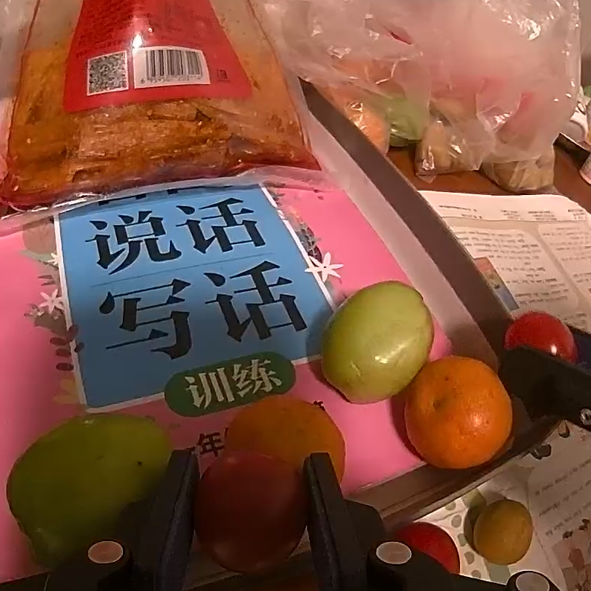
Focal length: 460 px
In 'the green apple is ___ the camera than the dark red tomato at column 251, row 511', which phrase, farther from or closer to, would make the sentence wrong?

closer to

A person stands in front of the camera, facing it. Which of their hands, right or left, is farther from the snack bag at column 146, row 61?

left

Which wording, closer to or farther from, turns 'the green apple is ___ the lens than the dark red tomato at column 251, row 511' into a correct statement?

farther from

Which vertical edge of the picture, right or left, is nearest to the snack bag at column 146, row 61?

left

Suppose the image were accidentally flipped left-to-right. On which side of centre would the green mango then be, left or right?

right

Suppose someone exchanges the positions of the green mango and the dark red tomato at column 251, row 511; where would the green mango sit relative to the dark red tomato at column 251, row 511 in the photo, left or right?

right

